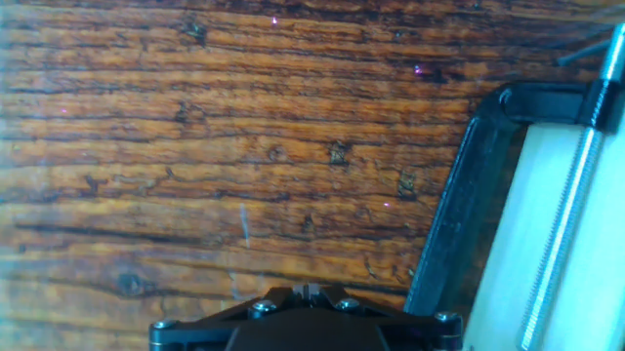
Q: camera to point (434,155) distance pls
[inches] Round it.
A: Approximately 17 in.
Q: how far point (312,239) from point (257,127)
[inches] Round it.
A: It's about 5 in.
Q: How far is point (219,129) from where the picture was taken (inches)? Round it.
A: It's about 17 in away.
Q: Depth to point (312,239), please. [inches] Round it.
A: 17 in, roughly.
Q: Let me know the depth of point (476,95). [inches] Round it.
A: 17 in or so.
